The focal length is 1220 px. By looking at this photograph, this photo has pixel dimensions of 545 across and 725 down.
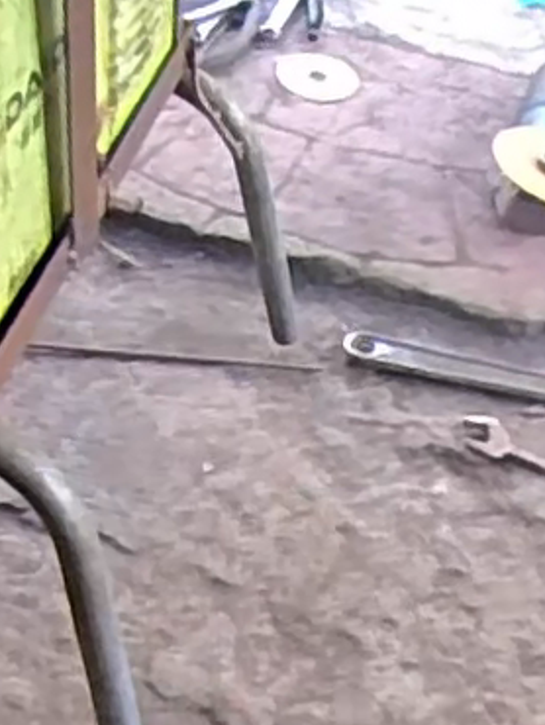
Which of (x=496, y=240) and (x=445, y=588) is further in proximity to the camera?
(x=496, y=240)

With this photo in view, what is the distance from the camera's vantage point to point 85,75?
1.729 ft

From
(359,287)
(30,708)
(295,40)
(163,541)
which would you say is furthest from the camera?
(295,40)

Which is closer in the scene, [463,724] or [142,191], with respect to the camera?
[463,724]

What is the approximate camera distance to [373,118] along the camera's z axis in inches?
43.17

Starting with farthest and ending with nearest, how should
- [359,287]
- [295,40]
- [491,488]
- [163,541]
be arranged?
1. [295,40]
2. [359,287]
3. [491,488]
4. [163,541]

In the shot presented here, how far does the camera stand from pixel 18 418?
0.82 meters

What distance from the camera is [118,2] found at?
1.859 feet

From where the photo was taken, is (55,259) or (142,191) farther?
(142,191)

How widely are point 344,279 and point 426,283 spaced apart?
0.06m

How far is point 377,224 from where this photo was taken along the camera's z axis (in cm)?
99.6

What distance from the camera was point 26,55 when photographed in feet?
1.55

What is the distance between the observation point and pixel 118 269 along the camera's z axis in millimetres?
940

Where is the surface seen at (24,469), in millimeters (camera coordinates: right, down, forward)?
(-108, 47, 526)

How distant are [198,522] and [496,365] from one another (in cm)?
27.9

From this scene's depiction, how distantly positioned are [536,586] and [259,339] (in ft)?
0.86

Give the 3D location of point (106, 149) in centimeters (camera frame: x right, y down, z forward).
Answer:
(-8.4, -10.8, 61.3)

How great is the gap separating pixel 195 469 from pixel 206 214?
0.795ft

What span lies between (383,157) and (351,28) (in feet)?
0.68

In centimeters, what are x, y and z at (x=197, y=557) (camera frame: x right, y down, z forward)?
(-4.8, 12.2, 76.6)

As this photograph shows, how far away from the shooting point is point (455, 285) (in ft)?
3.17

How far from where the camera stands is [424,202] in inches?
40.59

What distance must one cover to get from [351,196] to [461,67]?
266mm
